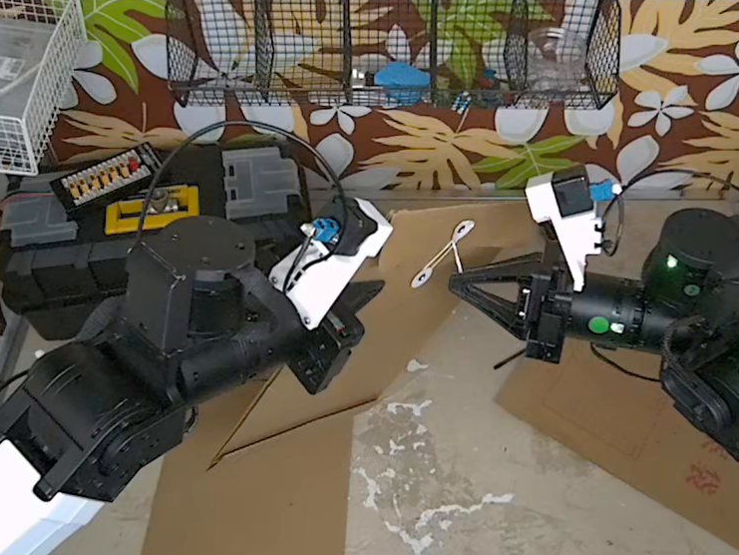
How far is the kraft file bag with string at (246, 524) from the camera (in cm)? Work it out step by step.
Edge pixels: (145, 516), (346, 532)
Physical span ≈ 24.7 cm
Span in pixels = √((346 - 145)² + (532 - 516)²) = 202 px
Focal length ≈ 730 px
Distance from the camera = focal length × physical span / span in pixels = 730 × 24.7 / 202 = 89.3 cm
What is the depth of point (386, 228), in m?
0.504
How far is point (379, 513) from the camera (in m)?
0.898
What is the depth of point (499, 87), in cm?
98.2
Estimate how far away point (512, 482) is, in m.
0.924
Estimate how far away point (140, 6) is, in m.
0.991
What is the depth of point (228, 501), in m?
0.900
